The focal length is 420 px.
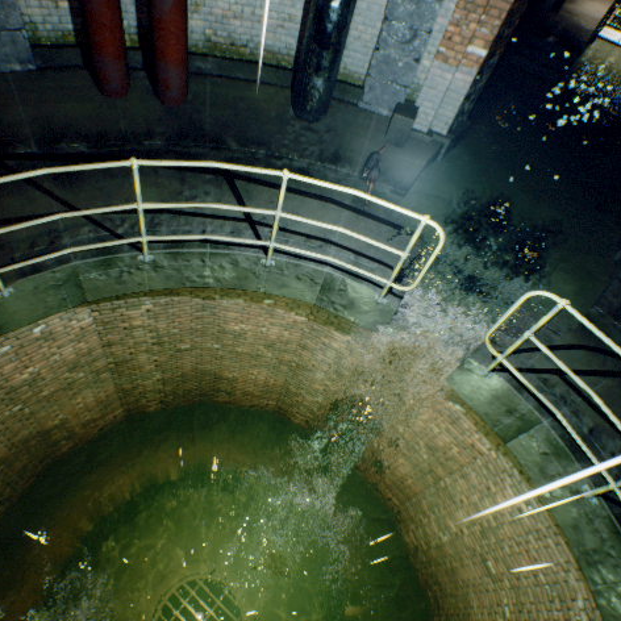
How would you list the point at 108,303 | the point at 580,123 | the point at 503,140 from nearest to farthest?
the point at 108,303 → the point at 503,140 → the point at 580,123

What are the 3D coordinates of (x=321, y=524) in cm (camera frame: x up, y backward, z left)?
(-606, -1207, -27)

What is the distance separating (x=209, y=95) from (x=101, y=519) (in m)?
11.7

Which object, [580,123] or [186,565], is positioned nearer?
[580,123]

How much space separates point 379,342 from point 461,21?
447 centimetres

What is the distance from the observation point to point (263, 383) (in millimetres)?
8243

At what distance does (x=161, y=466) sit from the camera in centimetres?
1159

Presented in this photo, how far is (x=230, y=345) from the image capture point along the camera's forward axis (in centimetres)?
720

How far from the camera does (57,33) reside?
5.52m

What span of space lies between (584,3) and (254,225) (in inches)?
544

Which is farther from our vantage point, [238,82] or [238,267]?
[238,82]

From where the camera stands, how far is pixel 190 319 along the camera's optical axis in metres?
6.47

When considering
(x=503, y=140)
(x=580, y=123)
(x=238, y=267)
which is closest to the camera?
(x=238, y=267)

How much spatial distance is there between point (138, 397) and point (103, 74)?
5.50 metres

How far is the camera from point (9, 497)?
6.98 meters

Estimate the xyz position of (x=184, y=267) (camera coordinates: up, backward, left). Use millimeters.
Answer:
(526, -5070, 1554)

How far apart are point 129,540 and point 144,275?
10.6m

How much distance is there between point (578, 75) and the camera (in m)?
11.8

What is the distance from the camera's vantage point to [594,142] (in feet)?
30.8

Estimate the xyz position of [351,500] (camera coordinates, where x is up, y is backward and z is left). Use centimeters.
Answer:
(-436, -979, -92)

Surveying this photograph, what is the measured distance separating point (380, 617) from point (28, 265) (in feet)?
33.4

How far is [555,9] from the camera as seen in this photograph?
11.3 meters

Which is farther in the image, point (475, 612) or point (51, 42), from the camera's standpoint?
point (475, 612)
